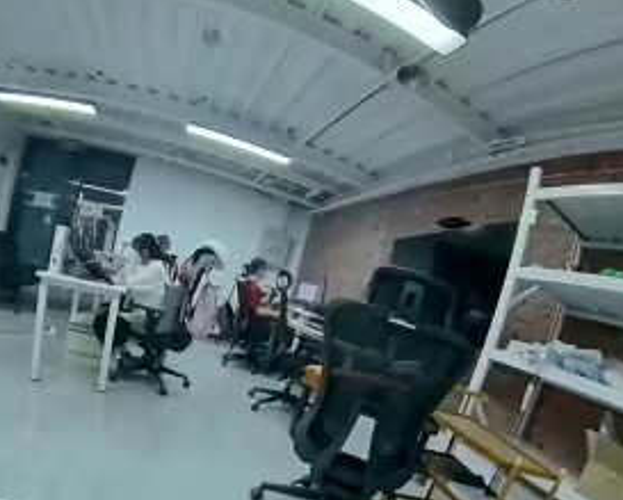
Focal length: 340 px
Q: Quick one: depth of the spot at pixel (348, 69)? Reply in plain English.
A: From the viewpoint of this photo, the spot at pixel (348, 69) is 290 centimeters away.
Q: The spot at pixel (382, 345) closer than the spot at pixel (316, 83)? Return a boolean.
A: True
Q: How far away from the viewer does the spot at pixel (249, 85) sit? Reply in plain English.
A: The camera depth at the spot at pixel (249, 85) is 342 centimeters.
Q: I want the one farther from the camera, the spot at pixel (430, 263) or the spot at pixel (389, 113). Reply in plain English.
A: Between the spot at pixel (430, 263) and the spot at pixel (389, 113), the object deeper in the scene is the spot at pixel (389, 113).
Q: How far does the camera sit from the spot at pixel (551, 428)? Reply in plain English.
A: The z-distance from the camera to the spot at pixel (551, 428) is 162 centimeters.
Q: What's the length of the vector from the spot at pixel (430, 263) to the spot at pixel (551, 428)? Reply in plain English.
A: Between the spot at pixel (430, 263) and the spot at pixel (551, 428), the distance is 128 centimeters.
